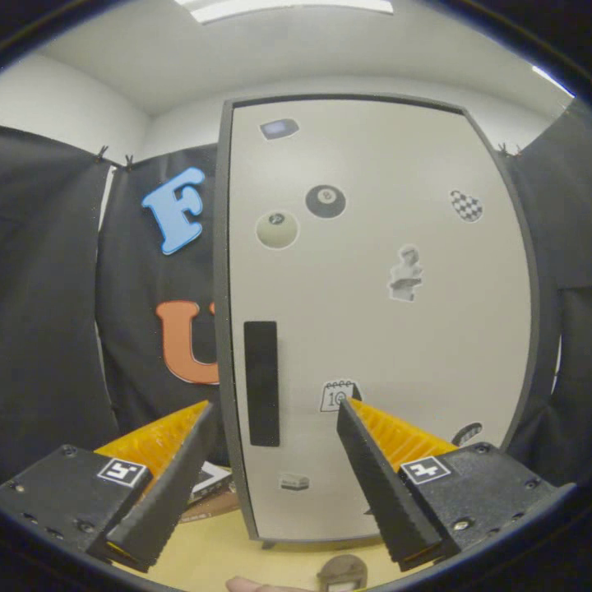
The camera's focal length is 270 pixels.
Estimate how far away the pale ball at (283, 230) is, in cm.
28.3
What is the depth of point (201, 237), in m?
0.95
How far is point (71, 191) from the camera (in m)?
0.81
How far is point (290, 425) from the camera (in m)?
0.27
